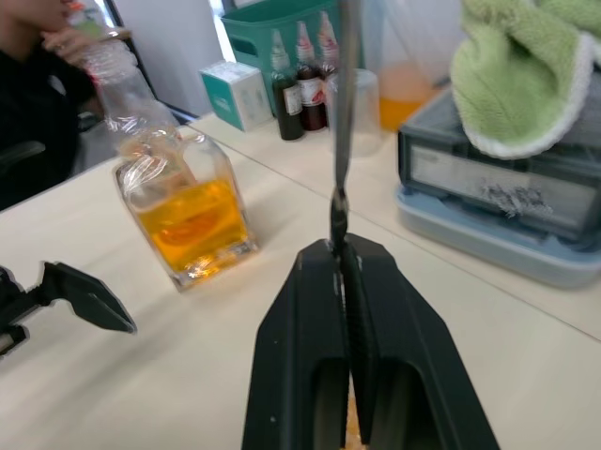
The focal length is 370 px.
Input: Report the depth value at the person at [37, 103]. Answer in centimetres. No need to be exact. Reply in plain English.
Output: Estimated at 90 centimeters.
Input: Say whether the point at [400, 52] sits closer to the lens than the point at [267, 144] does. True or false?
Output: True
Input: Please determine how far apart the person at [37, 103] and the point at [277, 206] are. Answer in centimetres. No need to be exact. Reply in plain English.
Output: Just about 83 centimeters.
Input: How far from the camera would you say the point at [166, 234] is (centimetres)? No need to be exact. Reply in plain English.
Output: Close to 31 centimeters.
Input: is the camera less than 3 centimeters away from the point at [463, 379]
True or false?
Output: False
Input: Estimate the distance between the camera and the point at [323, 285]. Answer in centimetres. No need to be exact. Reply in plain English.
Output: 7 centimeters or so.
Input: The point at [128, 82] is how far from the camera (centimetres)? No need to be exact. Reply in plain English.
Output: Approximately 32 centimeters.
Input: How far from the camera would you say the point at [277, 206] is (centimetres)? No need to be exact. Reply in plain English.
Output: It's roughly 42 centimeters from the lens.
